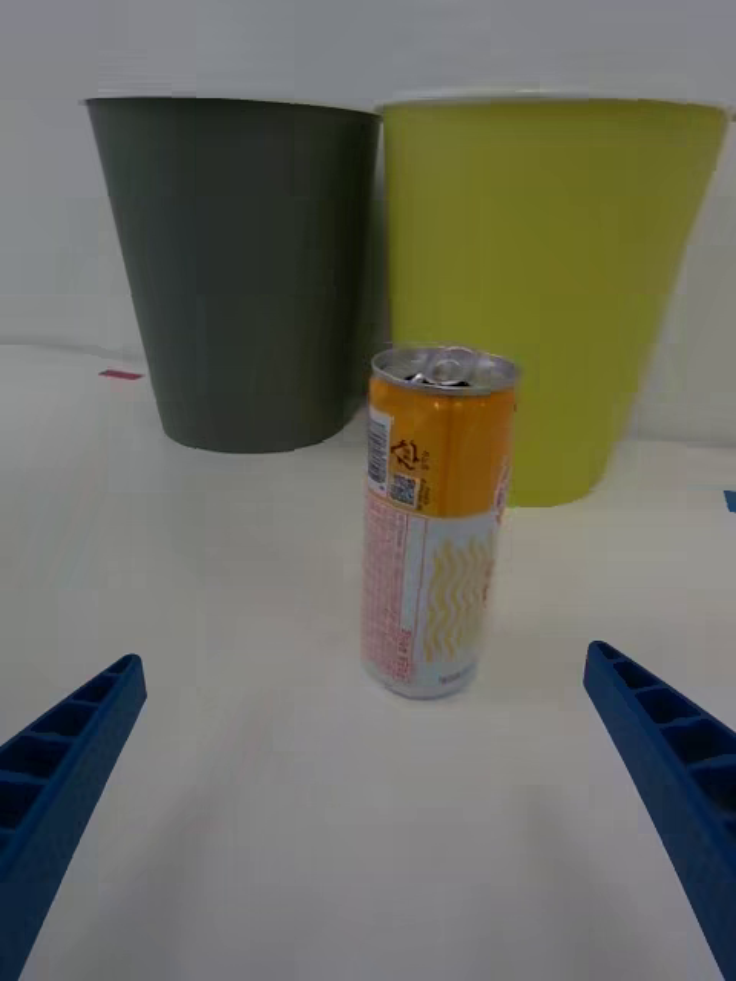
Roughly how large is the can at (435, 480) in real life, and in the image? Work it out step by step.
Physical size ≈ 13.7 cm
Edge pixels: (419, 695), (446, 347)
Size in the image = √((446 - 419)² + (695 - 347)²) = 349 px
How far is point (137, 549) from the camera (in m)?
0.336
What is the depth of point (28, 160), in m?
0.594
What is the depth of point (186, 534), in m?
0.354
